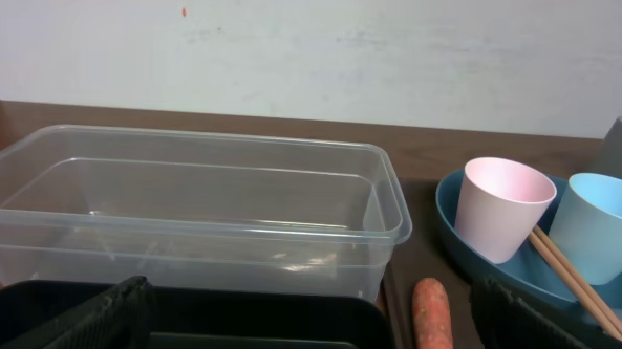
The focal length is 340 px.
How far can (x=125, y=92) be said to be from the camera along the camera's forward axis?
59.0 cm

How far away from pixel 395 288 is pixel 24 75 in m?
0.685

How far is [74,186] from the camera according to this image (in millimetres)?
333

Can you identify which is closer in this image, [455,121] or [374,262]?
[374,262]

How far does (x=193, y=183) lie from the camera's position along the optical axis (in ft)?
1.130

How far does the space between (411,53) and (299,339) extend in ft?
1.541

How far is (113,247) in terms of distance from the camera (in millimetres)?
223

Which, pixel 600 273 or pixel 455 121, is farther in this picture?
pixel 455 121

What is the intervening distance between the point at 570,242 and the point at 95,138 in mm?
444

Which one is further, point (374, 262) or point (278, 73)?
point (278, 73)

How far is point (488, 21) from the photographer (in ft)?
1.717

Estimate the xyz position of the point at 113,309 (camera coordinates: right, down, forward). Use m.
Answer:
(-0.045, 0.031, 0.078)

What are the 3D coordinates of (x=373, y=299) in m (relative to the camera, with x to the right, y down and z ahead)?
(0.049, 0.097, 0.265)

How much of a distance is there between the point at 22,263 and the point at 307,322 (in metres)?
0.201

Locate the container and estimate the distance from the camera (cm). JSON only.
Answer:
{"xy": [184, 211], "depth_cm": 36.1}

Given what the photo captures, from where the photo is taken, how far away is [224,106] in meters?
0.602

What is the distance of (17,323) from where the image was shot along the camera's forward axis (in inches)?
8.70

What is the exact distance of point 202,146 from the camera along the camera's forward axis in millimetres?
321
